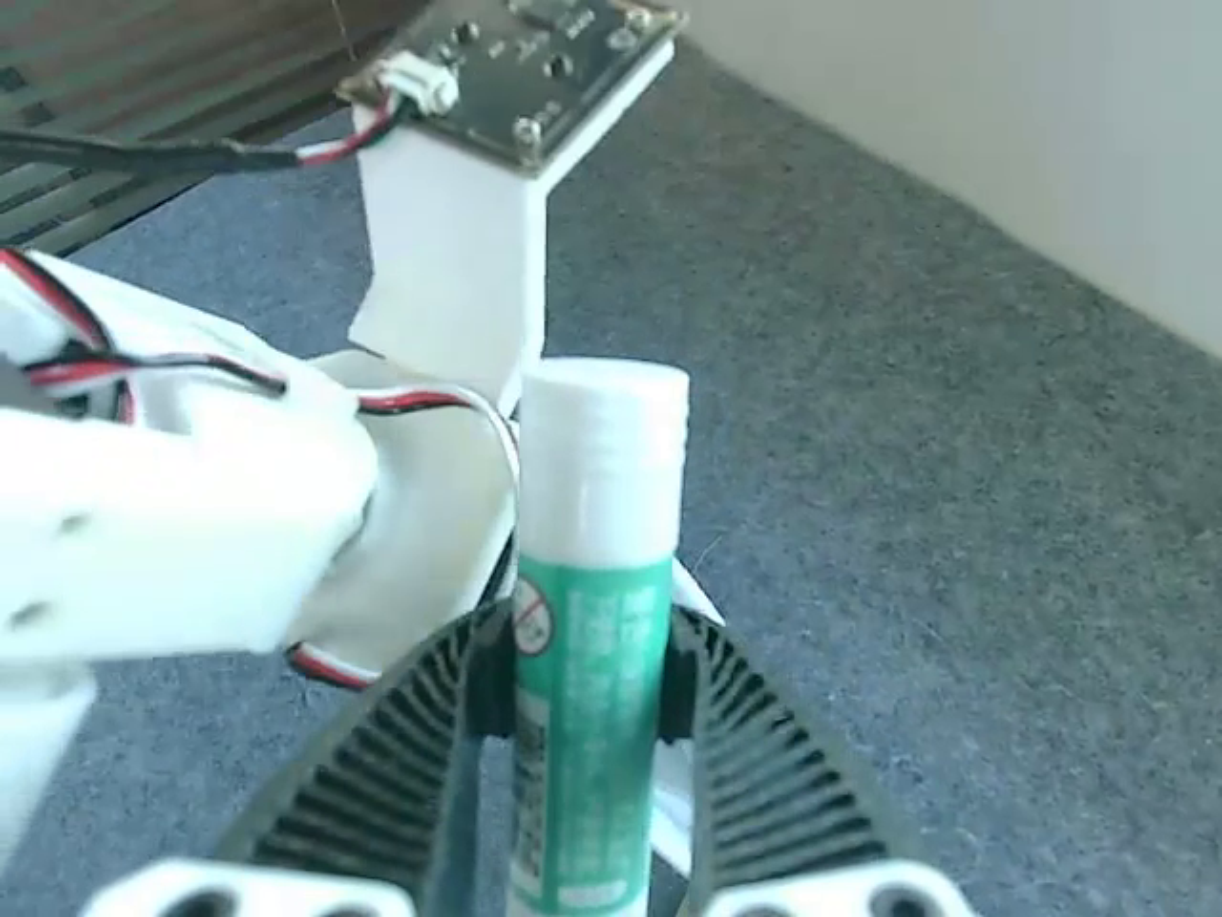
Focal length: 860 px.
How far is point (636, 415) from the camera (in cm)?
10.4
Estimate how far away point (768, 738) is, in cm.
9.7
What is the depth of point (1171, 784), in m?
0.343
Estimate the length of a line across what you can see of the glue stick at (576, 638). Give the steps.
True span: about 2.0 cm
Edges: (517, 636), (666, 641)
Span in the image = sqrt((666 - 517)^2 + (641 - 636)^2) = 149 px
